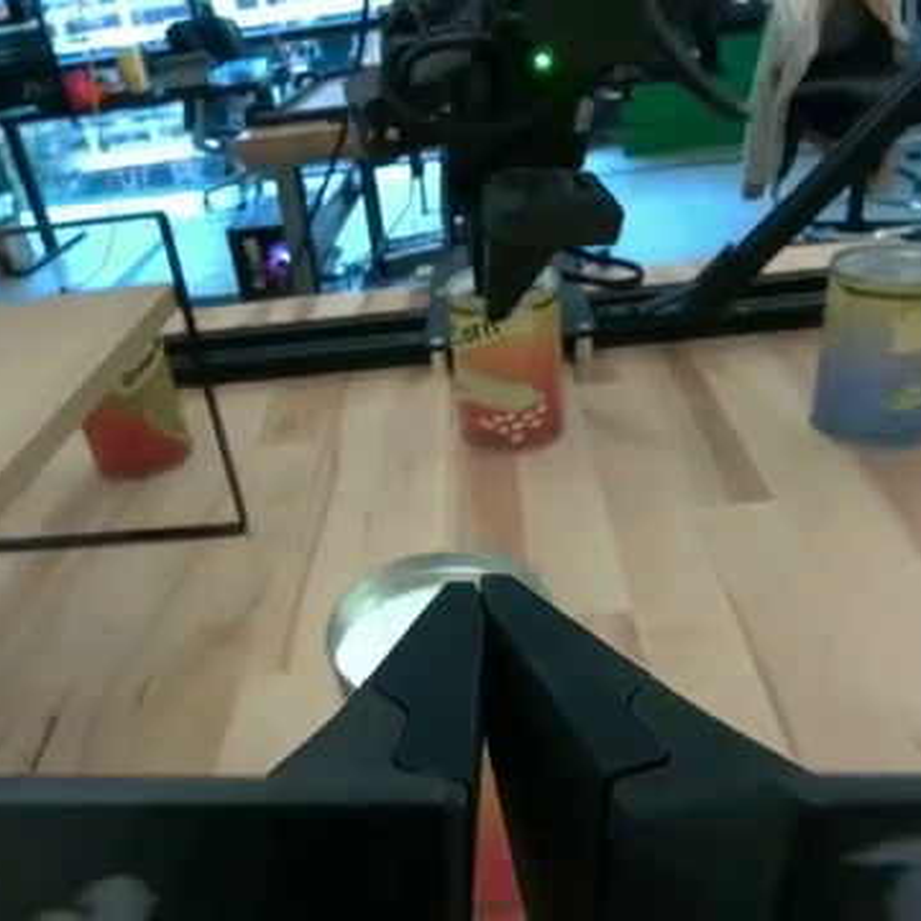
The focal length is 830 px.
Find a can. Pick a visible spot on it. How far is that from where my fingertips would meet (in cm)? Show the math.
Where the fingertips would meet: at (474, 613), depth ≈ 11.0 cm
Can: at (896, 282), depth ≈ 41.6 cm
Ahead = object depth − fingertip depth = 41.6 − 11.0 = 30.6 cm
Right of the fingertips ≈ 24.3 cm
Down from the fingertips ≈ -11.3 cm
Straight-line distance = √(ahead² + right² + down²) = √(30.6² + 24.3² + (-11.3)²) = 40.7 cm
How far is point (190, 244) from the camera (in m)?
3.444
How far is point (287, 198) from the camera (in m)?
1.850
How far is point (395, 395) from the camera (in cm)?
60.0
